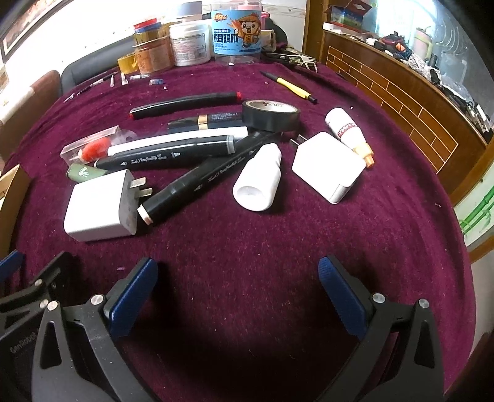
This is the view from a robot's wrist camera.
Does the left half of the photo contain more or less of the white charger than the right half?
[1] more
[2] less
1

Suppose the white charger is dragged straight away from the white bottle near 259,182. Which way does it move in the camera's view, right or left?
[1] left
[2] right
1

